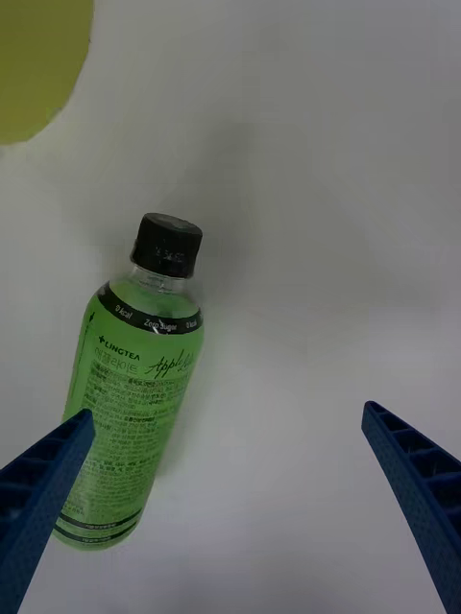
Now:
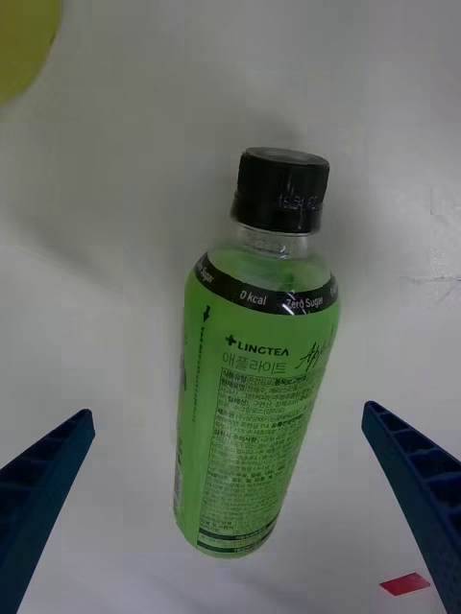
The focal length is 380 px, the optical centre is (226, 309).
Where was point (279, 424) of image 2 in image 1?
[130, 419]
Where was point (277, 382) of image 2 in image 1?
[130, 380]
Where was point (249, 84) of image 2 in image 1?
[176, 174]
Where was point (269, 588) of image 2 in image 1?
out of view
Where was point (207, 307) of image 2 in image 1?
[93, 312]
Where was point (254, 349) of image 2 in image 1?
[115, 349]
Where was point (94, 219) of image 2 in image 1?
[54, 238]
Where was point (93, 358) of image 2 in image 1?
[26, 350]
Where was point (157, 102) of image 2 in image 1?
[115, 169]
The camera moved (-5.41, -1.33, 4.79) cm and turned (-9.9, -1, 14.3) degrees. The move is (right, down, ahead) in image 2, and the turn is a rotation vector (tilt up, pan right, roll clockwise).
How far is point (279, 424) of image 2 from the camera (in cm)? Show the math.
Match in image 1: (130, 419)
Lens distortion: small
Without the rotation = (130, 419) rotated by (9.9, 1, -14.3) degrees = (161, 369)
Parallax in x = 161 - 279 = -118 px
Pixels from centre = 161 - 226 = -65 px
Depth = (focal length · move right - pixels from centre · move ahead) / parallax = (380 · (-5.41) - (-65) · 4.79) / (-118) = (-2055.8 - (-311.35)) / (-118) = -1744.45 / (-118) = 14.8 cm
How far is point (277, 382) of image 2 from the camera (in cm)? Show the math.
Match in image 1: (130, 380)
Lens distortion: small
Without the rotation = (130, 380) rotated by (9.9, 1, -14.3) degrees = (151, 334)
Parallax in x = 151 - 277 = -126 px
Pixels from centre = 151 - 226 = -75 px
Depth = (focal length · move right - pixels from centre · move ahead) / parallax = (380 · (-5.41) - (-75) · 4.79) / (-126) = (-2055.8 - (-359.25)) / (-126) = -1696.55 / (-126) = 13.5 cm
